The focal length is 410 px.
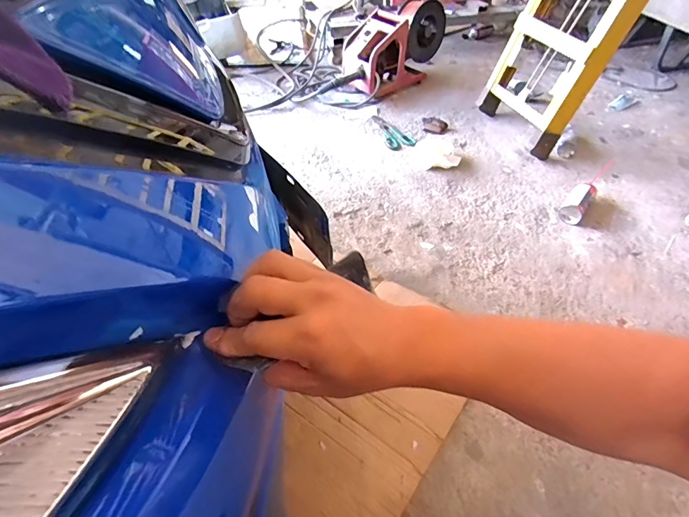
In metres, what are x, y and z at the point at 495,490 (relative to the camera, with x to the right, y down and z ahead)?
(0.273, 0.421, 0.737)

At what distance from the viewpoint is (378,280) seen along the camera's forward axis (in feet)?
3.617

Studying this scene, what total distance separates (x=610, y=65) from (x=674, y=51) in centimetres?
29.2

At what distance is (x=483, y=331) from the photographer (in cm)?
28.1

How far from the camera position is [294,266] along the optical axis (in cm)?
26.7

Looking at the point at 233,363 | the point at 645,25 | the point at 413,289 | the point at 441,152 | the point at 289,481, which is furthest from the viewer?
the point at 645,25

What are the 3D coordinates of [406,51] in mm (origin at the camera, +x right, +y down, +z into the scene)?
(294, -971, 1911)

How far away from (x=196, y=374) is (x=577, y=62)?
1500 millimetres

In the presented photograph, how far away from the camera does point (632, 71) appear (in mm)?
2152

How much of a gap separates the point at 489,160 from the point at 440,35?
0.866m

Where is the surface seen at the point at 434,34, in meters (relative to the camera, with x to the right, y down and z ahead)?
(0.438, -1.086, 1.975)

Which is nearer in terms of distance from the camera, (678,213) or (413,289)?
(413,289)

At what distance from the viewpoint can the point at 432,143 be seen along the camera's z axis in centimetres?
161.9

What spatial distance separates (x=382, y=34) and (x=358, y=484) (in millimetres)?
1794

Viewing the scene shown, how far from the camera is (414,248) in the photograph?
1190mm

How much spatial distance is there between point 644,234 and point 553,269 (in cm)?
34.9

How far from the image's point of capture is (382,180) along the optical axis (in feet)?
4.706

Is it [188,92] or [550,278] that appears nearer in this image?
[188,92]

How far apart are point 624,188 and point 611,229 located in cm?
23.4

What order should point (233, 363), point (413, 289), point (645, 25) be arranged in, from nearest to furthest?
point (233, 363) → point (413, 289) → point (645, 25)

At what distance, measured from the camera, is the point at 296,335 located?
0.234 m

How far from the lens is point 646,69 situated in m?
2.152

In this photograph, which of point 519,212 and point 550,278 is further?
point 519,212
